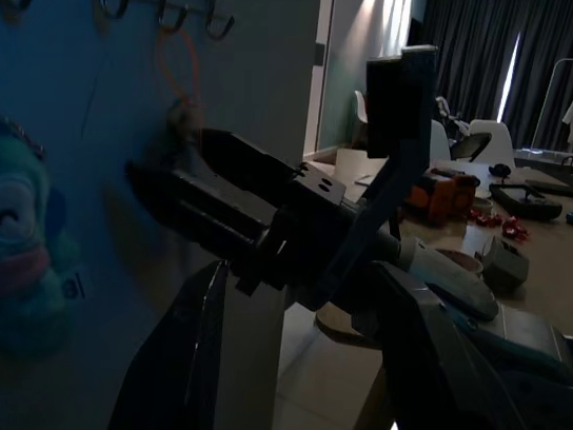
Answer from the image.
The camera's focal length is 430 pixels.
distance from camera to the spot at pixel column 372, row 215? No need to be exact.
Depth: 8 inches.
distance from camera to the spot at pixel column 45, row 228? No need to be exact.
Depth: 7 inches.
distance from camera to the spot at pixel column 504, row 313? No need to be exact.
Depth: 10 inches.
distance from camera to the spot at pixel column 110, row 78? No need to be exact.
Depth: 9 inches.
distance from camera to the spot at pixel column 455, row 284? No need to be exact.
Depth: 9 inches.
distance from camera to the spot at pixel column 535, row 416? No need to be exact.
Depth: 9 inches.
